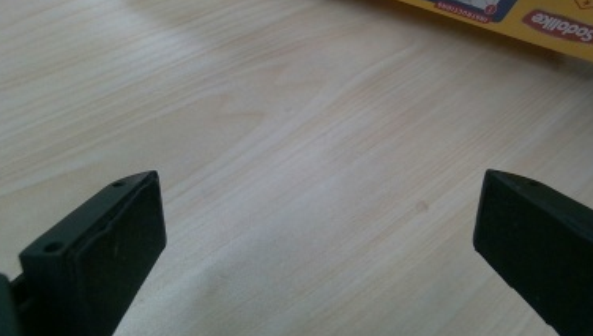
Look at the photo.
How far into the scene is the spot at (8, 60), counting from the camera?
About 17.9 centimetres.

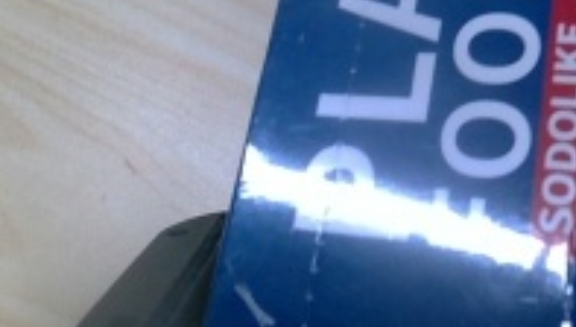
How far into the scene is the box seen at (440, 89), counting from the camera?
About 7.7 centimetres.

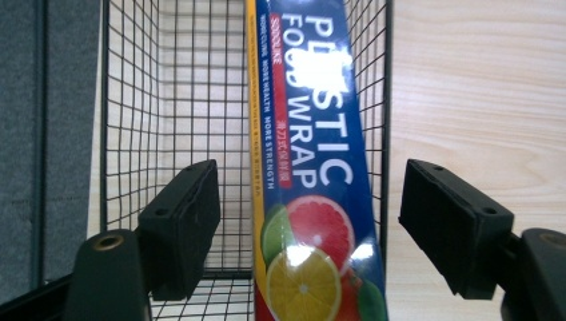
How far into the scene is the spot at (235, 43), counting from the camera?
About 22.1 centimetres.

